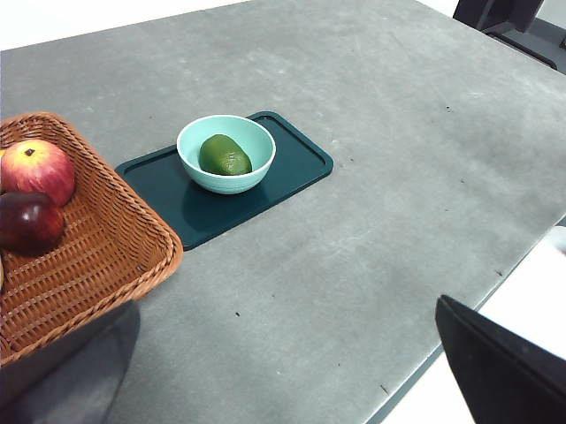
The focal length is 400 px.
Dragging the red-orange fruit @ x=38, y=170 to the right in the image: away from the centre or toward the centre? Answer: toward the centre
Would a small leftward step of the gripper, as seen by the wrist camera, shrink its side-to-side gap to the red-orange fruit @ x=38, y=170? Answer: yes
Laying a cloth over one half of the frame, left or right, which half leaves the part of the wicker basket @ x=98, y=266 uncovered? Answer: right
